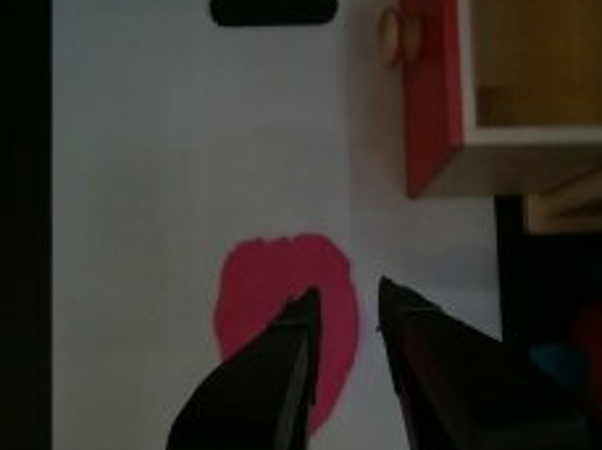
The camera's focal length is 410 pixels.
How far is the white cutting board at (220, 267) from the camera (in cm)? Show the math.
Physical size ≈ 30.7 cm
Edges: (53, 267), (495, 267)
Size in pixels = 495 − 53 = 442 px
Distance from the camera = focal length × physical size / size in pixels = 410 × 30.7 / 442 = 28.5 cm
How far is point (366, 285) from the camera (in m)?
0.29
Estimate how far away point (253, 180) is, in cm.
29.0
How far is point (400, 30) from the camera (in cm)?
23.8
